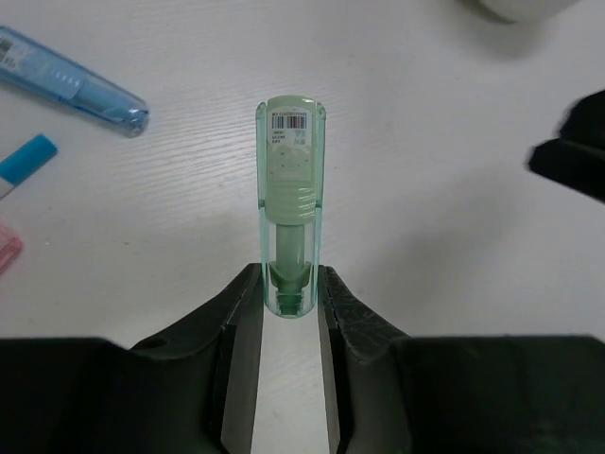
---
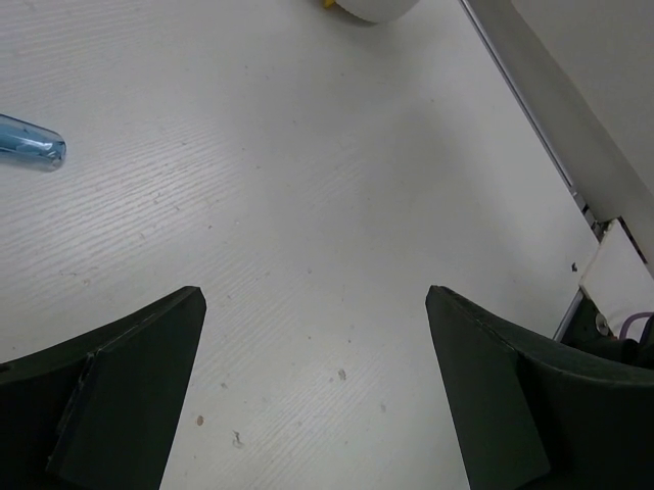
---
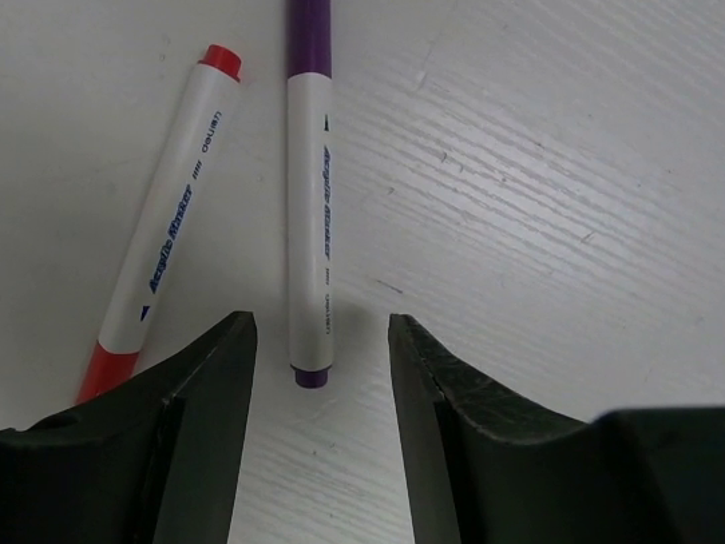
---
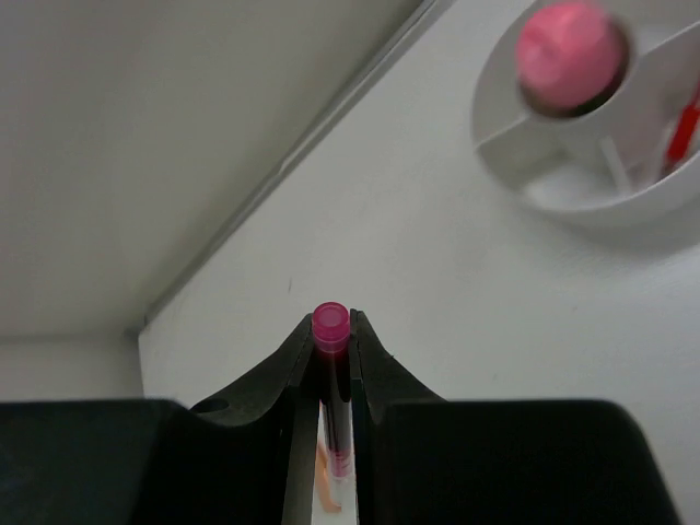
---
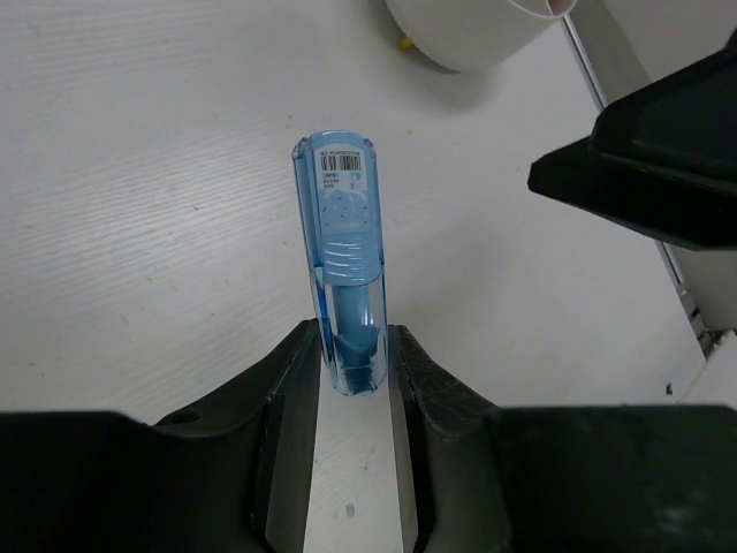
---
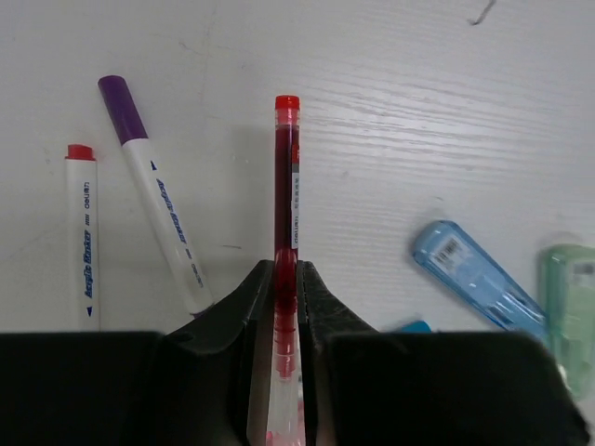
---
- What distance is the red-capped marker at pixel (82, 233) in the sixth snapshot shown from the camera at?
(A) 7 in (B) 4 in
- (A)
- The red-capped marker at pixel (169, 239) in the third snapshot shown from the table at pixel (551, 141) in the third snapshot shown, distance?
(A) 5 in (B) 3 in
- (A)
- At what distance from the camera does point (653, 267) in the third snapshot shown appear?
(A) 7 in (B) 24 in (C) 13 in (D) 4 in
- (A)
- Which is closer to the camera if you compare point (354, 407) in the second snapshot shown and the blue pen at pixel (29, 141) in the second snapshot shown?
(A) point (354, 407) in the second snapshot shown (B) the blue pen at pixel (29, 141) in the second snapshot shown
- (B)
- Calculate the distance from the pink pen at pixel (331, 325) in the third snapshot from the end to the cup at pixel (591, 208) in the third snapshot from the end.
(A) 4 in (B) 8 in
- (B)
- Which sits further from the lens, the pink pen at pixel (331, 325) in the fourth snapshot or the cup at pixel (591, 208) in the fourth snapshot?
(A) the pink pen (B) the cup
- (B)
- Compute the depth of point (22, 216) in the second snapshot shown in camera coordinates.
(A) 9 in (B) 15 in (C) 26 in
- (A)
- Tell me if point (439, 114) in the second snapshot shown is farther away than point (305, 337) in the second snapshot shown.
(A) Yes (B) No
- (A)
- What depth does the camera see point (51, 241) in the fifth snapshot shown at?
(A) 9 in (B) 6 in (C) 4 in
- (A)
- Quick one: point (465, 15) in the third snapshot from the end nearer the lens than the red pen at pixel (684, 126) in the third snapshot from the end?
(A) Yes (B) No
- (B)
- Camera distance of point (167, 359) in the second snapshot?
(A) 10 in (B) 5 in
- (B)
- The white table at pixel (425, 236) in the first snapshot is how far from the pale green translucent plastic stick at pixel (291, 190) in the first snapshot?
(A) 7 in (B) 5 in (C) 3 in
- (A)
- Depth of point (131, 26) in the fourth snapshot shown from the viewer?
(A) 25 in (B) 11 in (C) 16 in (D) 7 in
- (C)
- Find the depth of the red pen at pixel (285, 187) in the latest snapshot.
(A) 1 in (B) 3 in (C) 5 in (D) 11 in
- (C)
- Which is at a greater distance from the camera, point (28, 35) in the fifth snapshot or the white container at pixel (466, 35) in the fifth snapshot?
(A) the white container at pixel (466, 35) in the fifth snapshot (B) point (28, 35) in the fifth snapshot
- (A)
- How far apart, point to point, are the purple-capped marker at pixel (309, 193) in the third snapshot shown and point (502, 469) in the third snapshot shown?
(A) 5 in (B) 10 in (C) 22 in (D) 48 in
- (A)
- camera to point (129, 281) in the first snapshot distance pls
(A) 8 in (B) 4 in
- (A)
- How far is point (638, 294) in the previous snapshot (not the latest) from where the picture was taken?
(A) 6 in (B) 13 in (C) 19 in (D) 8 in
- (C)
